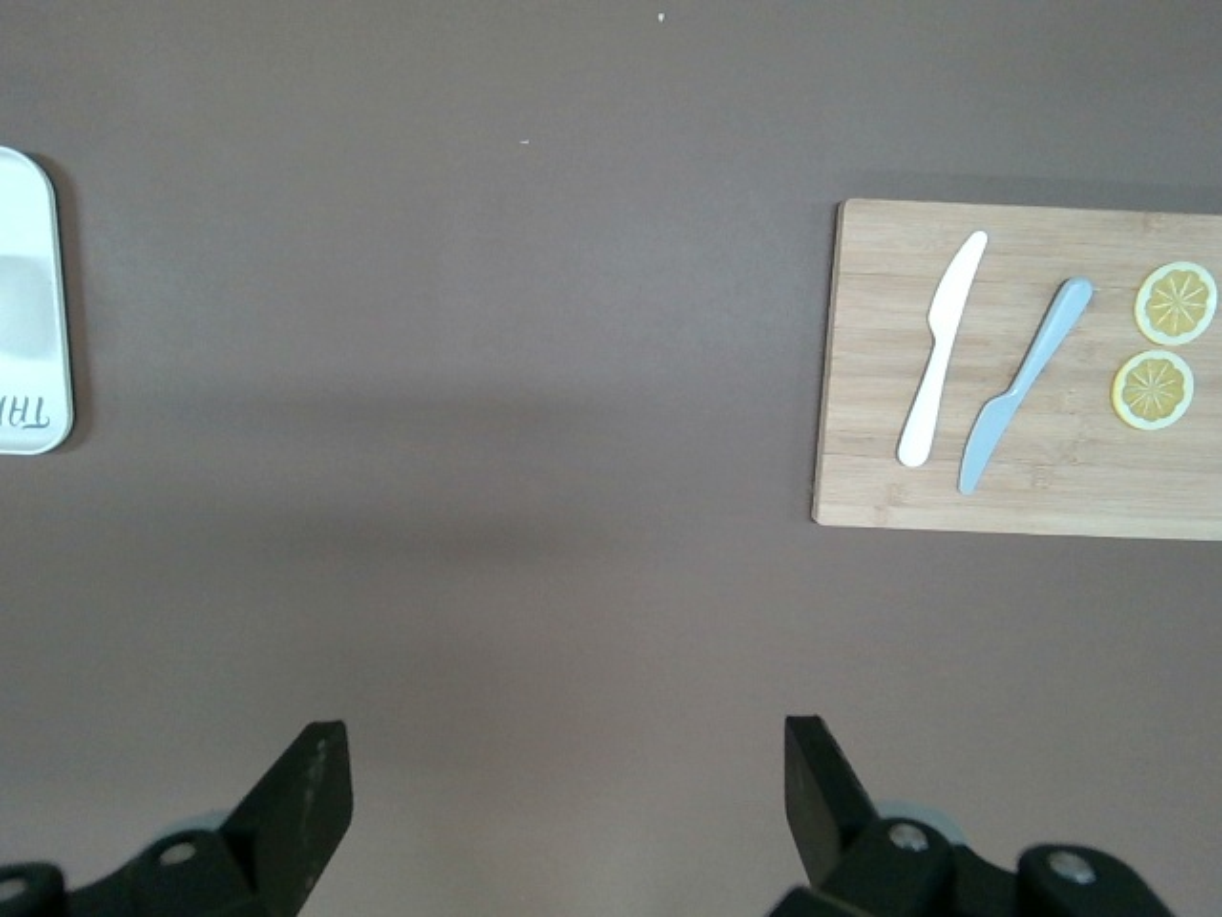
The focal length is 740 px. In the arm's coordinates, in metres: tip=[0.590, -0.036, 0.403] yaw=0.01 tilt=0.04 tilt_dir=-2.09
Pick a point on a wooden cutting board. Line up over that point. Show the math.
Wooden cutting board: pixel (858, 381)
Going straight down, the gripper lands at: (607, 459)
Offset right in the image ≈ 0.185 m
Offset up in the image ≈ 0.058 m
Image right, in the arm's axes = (cos(yaw), sin(yaw)) = (cos(0.01), sin(0.01)) = (1.000, 0.010)
Image up, in the arm's axes = (-sin(yaw), cos(yaw)) = (-0.010, 1.000)
Move = offset right × image right + offset up × image up = 0.185 × (1.000, 0.010) + 0.058 × (-0.010, 1.000) = (0.184, 0.060) m
New position = tip + move = (0.590, -0.036) + (0.184, 0.060) = (0.774, 0.024) m
Length of the move = √(0.184² + 0.060²) = 0.194 m
Lined up to begin with (within 0.02 m)? 0.194 ≥ 0.02, so no
